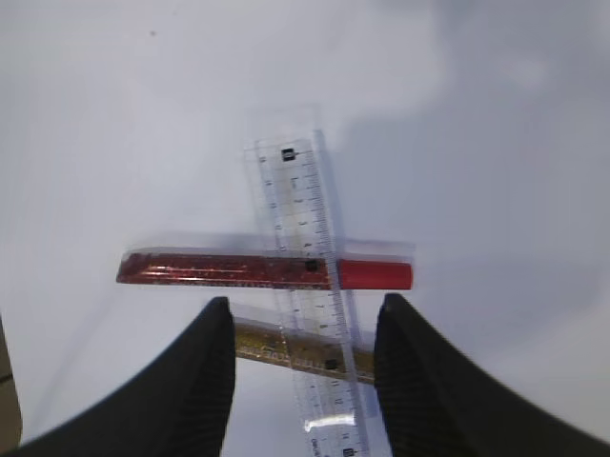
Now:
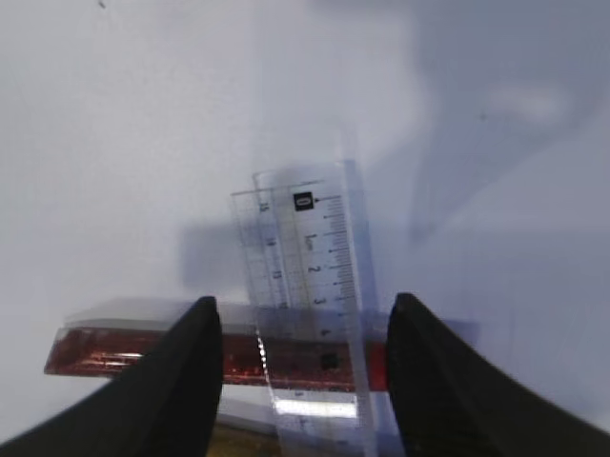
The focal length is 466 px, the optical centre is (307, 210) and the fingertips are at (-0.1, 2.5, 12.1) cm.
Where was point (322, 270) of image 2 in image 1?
[303, 202]
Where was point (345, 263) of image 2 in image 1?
[318, 196]
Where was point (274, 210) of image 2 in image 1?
[269, 162]
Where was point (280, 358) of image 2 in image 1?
[278, 266]
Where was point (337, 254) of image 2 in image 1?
[313, 190]
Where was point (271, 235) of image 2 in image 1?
[268, 178]
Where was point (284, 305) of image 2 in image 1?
[279, 226]
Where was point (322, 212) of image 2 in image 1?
[301, 162]
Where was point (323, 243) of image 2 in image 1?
[303, 182]
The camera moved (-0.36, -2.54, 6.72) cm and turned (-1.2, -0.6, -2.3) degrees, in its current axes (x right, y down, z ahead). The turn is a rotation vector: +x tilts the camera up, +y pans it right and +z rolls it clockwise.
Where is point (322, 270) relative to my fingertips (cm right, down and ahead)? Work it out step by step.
In image 1: (303, 202)
Lens distortion: small
Corrected for the turn = (303, 202) rotated by (1.2, 0.6, 2.3) degrees = (308, 192)
Shift in y = 192 − 270 = -78 px
Pixels from centre = 192 − 210 = -18 px
Depth = (focal length × move down − pixels from centre × move ahead) ÷ shift = (466 × (-2.54) − (-18) × 6.72) ÷ (-78) = (-1183.64 − (-120.96)) ÷ (-78) = -1062.68 ÷ (-78) = 13.6 cm
Right of the camera = (x − centre x) × depth ÷ focal length = (322 − 307) × 13.6 ÷ 466 = 0.4 cm
Down from the camera = (y − centre y) × depth ÷ focal length = (270 − 210) × 13.6 ÷ 466 = 1.8 cm
From the fingertips = (right, down, depth) − fingertips = (0.4, 1.8, 13.6) − (-0.1, 2.5, 12.1) = (0.5, -0.7, 1.5) cm
Between the fingers? no
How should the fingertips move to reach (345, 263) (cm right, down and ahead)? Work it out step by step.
In image 1: (318, 196)
Lens distortion: small
Corrected for the turn = (318, 196) rotated by (1.2, 0.6, 2.3) degrees = (324, 187)
Shift in y = 187 − 263 = -76 px
Pixels from centre = 187 − 210 = -23 px
Depth = (focal length × move down − pixels from centre × move ahead) ÷ shift = (466 × (-2.54) − (-23) × 6.72) ÷ (-76) = (-1183.64 − (-154.56)) ÷ (-76) = -1029.08 ÷ (-76) = 13.5 cm
Right of the camera = (x − centre x) × depth ÷ focal length = (345 − 307) × 13.5 ÷ 466 = 1.1 cm
Down from the camera = (y − centre y) × depth ÷ focal length = (263 − 210) × 13.5 ÷ 466 = 1.5 cm
From the fingertips = (right, down, depth) − fingertips = (1.1, 1.5, 13.5) − (-0.1, 2.5, 12.1) = (1.2, -1.0, 1.4) cm
Between the fingers? no
